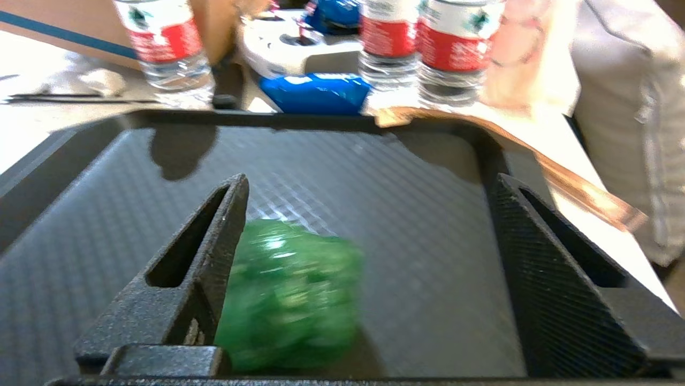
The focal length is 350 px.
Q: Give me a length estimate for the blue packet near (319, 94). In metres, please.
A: 0.102 metres or so.
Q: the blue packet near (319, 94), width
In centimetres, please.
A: 4.0 centimetres or so.
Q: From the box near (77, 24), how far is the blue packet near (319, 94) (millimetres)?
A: approx 311 millimetres
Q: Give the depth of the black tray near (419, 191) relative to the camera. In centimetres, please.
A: Somewhere near 29.1 centimetres.
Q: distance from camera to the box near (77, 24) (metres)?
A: I'd say 0.405 metres.
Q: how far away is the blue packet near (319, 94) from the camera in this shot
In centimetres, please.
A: It's 34.9 centimetres away.
